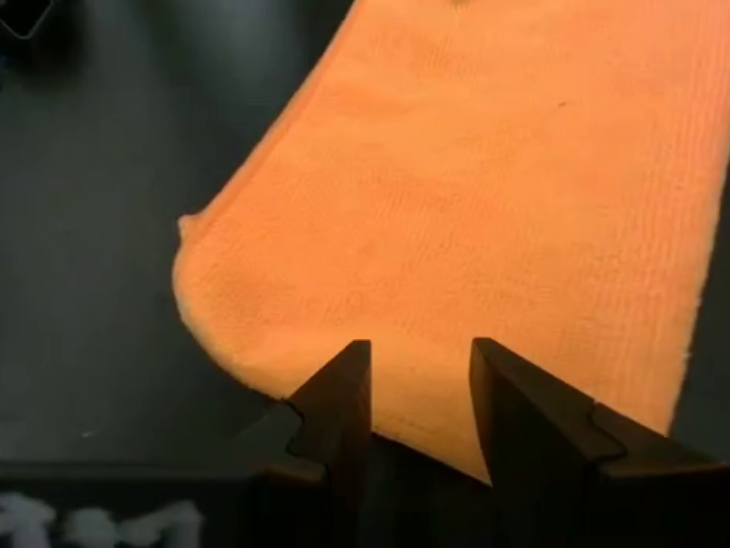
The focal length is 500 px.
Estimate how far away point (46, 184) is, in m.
0.22
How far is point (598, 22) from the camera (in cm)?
17.9
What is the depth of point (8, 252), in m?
0.21
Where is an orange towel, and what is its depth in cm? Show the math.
Pixel: (470, 195)
Endpoints: (250, 157), (707, 255)
Span in pixels = sqrt((707 - 250)^2 + (255 - 157)^2) = 467 px
True span ≈ 14.3 cm
Distance from the camera = focal length * true span / span in pixels = 500 * 14.3 / 467 = 15.3 cm
